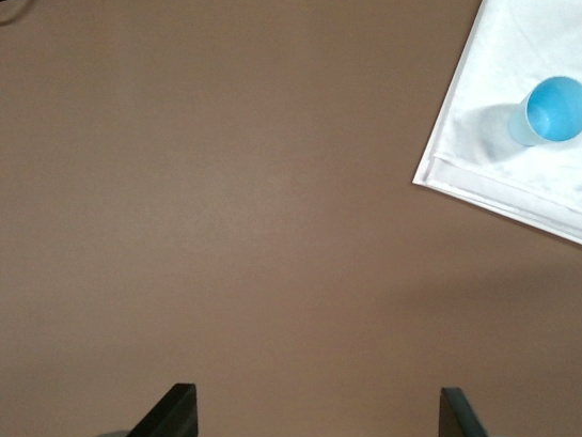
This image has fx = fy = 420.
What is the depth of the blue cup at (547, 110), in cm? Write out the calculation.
Physical size ~ 8.1 cm
Edge pixels: (530, 93), (573, 137)
Size in the image = sqrt((573 - 530)**2 + (137 - 93)**2) = 62 px
Depth = focal length * physical size / size in the image = 420 * 8.1 / 62 = 54.9 cm
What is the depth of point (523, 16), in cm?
54.6
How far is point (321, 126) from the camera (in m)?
0.569
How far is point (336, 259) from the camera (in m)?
0.584
